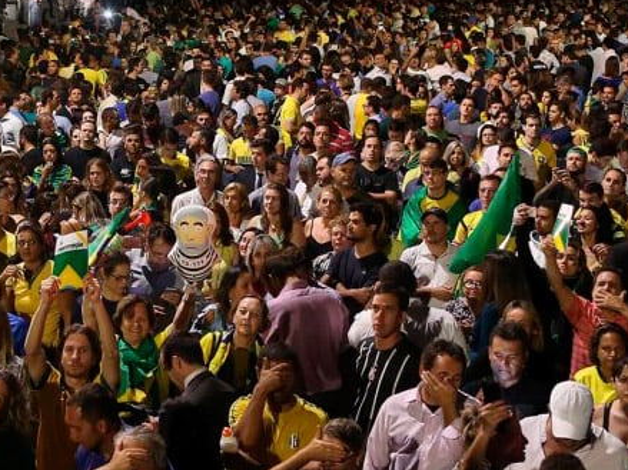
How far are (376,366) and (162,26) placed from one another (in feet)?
78.8

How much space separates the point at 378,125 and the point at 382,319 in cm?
672

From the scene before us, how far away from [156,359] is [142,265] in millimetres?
1719

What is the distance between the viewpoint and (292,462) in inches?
263

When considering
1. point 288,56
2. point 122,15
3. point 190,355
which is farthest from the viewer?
point 122,15

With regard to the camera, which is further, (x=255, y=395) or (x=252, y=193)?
(x=252, y=193)

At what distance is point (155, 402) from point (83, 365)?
0.58 m

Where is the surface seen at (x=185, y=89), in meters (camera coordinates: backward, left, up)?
(-19.48, 1.51, 1.71)

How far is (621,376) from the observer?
747cm

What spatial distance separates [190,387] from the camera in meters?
7.60

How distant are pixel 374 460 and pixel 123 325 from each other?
185 centimetres

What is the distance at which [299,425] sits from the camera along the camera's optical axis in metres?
7.41

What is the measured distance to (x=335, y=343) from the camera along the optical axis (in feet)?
28.5

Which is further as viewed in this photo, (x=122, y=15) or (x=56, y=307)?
(x=122, y=15)

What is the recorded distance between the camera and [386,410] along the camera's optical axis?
288 inches

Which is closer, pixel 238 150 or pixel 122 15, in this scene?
pixel 238 150

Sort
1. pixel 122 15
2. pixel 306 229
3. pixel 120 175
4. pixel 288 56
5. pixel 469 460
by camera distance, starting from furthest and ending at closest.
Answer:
pixel 122 15 → pixel 288 56 → pixel 120 175 → pixel 306 229 → pixel 469 460

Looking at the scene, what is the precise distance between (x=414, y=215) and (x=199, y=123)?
5.05 metres

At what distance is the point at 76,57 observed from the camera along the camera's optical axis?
75.8 feet

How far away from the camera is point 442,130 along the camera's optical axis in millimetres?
15419

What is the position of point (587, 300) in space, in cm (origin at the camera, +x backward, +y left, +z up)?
(-916, -152, -37)

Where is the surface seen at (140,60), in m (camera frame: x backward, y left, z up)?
(-22.96, 2.38, 2.41)

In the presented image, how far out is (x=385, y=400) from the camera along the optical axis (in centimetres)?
785
